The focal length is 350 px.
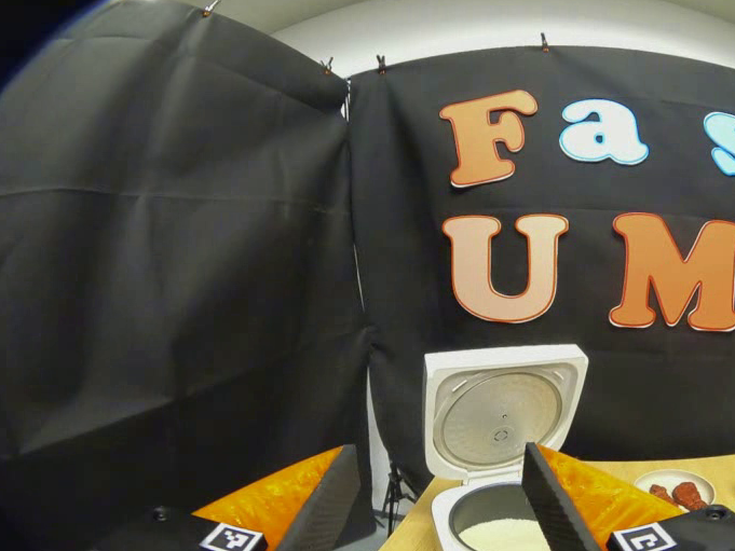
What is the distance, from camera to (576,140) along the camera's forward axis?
0.72m

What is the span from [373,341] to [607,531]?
102.5cm

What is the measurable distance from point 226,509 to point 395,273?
95.4cm

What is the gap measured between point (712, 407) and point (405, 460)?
1.02 m

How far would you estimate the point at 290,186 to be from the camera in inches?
33.79

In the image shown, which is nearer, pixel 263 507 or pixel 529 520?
pixel 263 507

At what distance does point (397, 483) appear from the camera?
42.53 inches

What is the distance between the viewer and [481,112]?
2.804 ft

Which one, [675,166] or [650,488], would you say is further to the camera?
[675,166]

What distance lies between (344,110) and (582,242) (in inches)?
35.68

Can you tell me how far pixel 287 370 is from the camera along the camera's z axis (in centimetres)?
78.9

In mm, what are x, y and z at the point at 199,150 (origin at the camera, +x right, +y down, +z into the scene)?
(-375, -308, 638)

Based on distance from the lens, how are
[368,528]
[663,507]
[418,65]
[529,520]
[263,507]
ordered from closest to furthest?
[663,507] → [263,507] → [529,520] → [418,65] → [368,528]

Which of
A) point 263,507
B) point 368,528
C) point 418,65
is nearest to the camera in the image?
point 263,507

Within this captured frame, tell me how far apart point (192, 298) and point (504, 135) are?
2.872 feet

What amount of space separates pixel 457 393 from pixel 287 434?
53.9 centimetres

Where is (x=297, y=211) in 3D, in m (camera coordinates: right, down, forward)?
(-0.186, -0.188, 0.874)

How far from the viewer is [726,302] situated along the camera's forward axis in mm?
490

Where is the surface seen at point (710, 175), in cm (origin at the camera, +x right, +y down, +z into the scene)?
(82.9, -33.7, 50.7)

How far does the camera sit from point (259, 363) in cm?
72.6

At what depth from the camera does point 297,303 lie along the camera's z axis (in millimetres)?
848

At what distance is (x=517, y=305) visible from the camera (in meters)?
0.82

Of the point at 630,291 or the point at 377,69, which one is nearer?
the point at 630,291
